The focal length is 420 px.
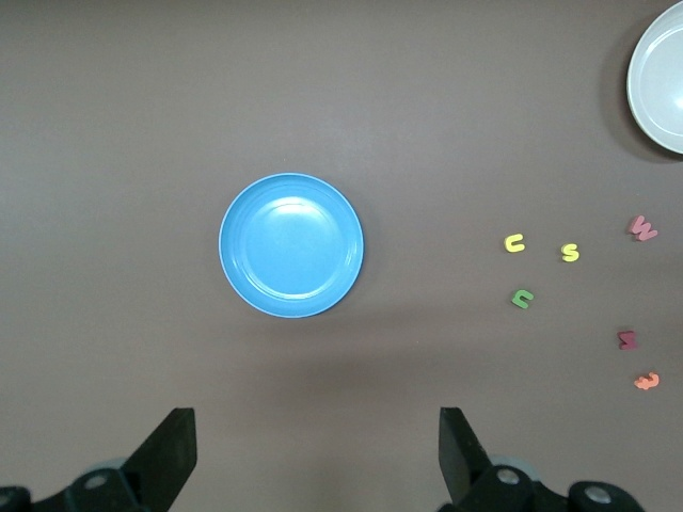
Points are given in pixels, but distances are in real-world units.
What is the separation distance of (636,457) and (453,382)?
0.292m

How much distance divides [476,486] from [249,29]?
60.7 cm

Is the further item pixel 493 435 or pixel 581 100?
pixel 493 435

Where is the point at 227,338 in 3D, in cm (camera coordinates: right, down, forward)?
(-17.1, 11.4, 60.3)

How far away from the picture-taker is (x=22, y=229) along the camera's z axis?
59.6 centimetres

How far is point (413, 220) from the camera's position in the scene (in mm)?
576

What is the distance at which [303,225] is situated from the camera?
57.6 centimetres

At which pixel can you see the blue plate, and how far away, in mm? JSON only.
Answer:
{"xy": [290, 244], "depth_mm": 580}

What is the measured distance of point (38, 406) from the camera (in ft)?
2.048

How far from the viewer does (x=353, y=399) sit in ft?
1.987

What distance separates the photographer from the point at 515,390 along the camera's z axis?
0.596m

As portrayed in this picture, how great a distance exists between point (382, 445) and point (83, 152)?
0.605 m

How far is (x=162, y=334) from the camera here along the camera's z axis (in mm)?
605

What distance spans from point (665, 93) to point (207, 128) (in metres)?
0.615

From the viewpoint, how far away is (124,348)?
610 millimetres

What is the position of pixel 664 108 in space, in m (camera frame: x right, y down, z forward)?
(0.423, -0.202, 0.544)

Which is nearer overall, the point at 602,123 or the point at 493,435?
the point at 602,123
